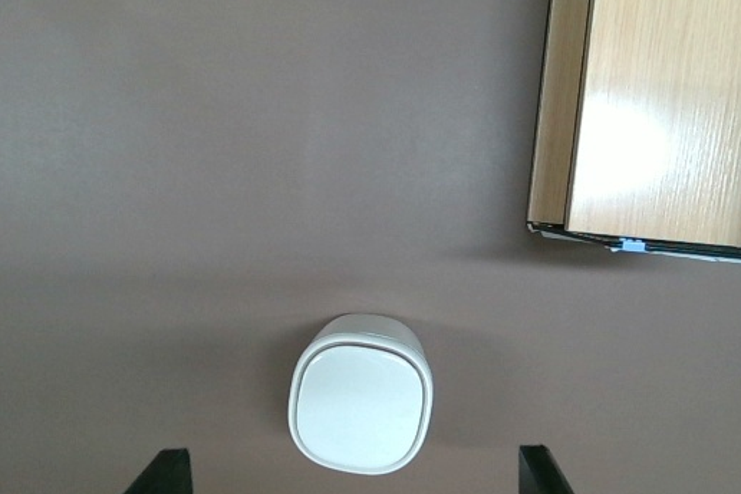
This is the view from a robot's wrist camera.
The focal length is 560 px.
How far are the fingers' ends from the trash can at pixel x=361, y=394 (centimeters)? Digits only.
36.8
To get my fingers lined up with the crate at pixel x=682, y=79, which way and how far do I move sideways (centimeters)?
25.0 to the right
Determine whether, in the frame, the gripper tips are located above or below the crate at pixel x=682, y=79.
below
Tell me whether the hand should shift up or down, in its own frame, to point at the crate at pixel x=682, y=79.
up
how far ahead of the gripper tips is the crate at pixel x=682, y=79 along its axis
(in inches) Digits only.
13.1
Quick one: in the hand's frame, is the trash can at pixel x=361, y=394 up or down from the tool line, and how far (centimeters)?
12.3 down
